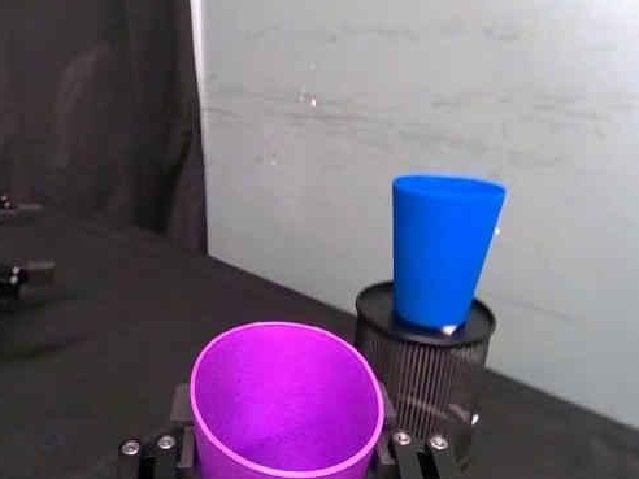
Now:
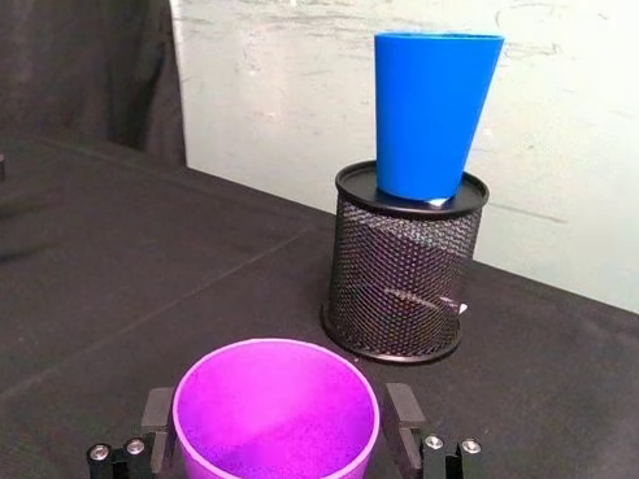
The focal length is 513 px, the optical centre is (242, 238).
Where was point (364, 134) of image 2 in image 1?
[380, 227]
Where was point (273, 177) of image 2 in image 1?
[291, 260]
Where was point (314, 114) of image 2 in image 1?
[332, 205]
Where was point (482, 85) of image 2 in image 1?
[486, 232]
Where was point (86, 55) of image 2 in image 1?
[119, 142]
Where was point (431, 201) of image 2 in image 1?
[443, 329]
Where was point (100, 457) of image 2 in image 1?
on the gripper
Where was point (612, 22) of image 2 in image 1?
[610, 141]
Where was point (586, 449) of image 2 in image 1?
out of view
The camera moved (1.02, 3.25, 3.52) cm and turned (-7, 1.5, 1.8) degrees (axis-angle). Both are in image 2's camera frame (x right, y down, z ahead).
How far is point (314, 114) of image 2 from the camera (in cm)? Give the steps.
Same point in image 1: (332, 205)
Lens distortion: small
Corrected for the turn = (332, 205) rotated by (7, -1.5, -1.8) degrees = (317, 139)
Disparity in y = 139 - 114 = 25 px
Pixels from centre = 139 - 238 = -99 px
Depth = (focal length * move down - pixels from centre * move ahead) / disparity = (513 * 3.25 - (-99) * 3.52) / 25 = (1667.25 - (-348.48)) / 25 = 2015.73 / 25 = 80.6 cm
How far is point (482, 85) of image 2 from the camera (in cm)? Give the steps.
Same point in image 1: (486, 232)
Lens distortion: small
Corrected for the turn = (486, 232) rotated by (7, -1.5, -1.8) degrees = (471, 162)
Disparity in y = 162 - 85 = 77 px
Pixels from centre = 162 - 238 = -76 px
Depth = (focal length * move down - pixels from centre * move ahead) / disparity = (513 * 3.25 - (-76) * 3.52) / 77 = (1667.25 - (-267.52)) / 77 = 1934.77 / 77 = 25.1 cm
